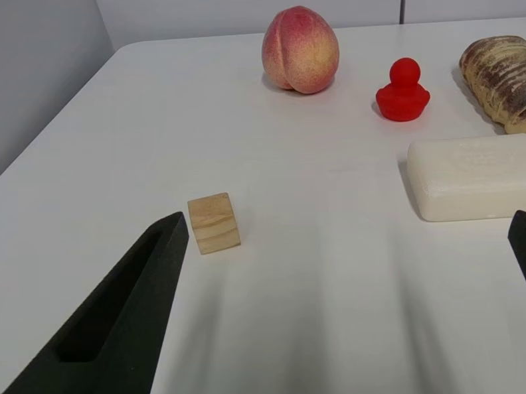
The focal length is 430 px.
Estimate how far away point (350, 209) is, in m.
0.28
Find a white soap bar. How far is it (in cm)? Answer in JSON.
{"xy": [482, 178], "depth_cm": 25.8}
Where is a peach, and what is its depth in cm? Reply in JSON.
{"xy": [299, 42], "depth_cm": 37.9}
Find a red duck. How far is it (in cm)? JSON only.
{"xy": [402, 98], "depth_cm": 35.6}
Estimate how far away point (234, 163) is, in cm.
33.5
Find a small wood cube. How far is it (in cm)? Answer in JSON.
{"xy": [213, 226], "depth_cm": 24.8}
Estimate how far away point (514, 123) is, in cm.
32.6
